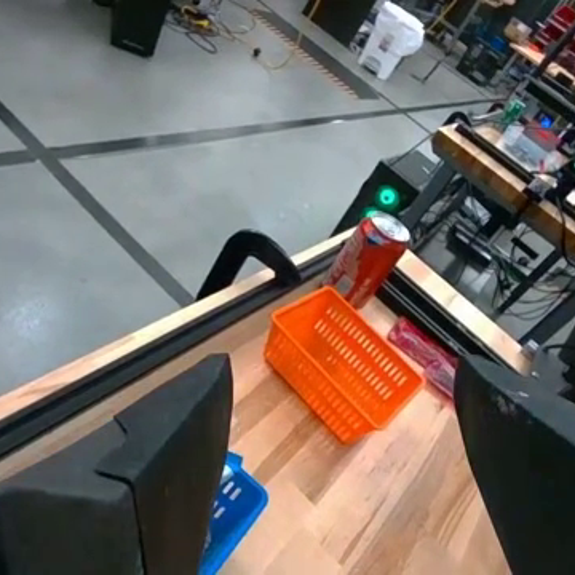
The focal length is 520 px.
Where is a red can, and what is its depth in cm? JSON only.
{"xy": [374, 246], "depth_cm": 61.0}
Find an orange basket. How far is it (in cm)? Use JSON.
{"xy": [342, 360], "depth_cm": 59.1}
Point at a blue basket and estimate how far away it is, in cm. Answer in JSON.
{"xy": [240, 503], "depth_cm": 36.9}
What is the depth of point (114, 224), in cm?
191.4
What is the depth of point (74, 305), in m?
1.567
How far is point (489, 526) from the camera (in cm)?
52.8
